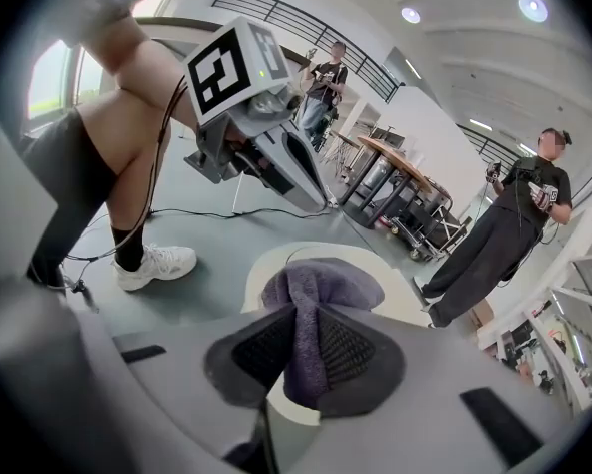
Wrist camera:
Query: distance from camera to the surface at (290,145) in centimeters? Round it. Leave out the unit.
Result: 15
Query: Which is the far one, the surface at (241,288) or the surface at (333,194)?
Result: surface at (333,194)
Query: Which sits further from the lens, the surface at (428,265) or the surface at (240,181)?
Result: surface at (428,265)
